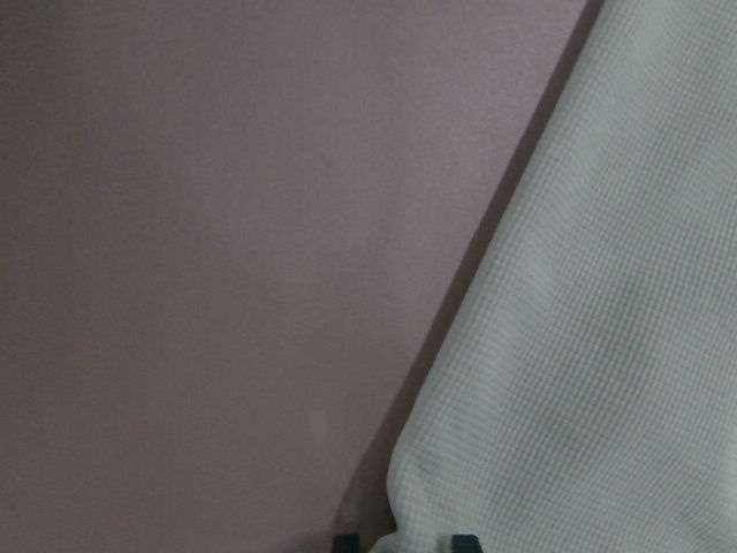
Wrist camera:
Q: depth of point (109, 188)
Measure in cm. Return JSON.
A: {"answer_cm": 13.4}
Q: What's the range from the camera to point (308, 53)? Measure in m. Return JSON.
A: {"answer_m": 0.146}
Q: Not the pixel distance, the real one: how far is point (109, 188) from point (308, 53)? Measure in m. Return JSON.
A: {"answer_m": 0.063}
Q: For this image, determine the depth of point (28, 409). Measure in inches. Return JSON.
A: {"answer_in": 5.2}
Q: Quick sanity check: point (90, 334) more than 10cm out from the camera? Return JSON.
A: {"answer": true}
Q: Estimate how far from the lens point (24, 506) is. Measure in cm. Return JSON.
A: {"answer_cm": 13.2}
